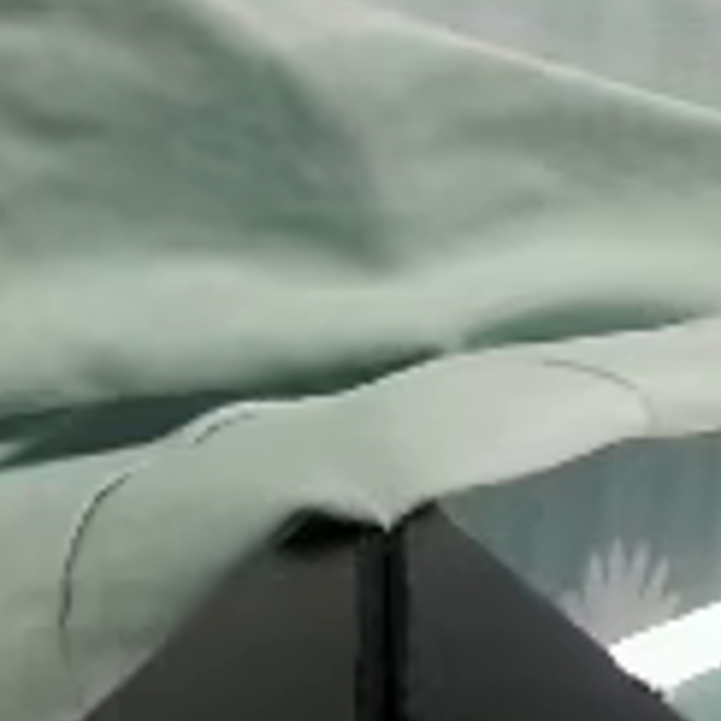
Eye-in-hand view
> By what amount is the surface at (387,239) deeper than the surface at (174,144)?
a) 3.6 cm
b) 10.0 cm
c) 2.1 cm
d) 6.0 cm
d
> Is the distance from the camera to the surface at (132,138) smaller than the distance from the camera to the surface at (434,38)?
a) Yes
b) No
a
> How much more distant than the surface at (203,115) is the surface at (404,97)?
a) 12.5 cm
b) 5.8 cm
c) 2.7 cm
b
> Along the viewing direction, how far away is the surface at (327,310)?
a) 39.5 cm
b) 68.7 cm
a
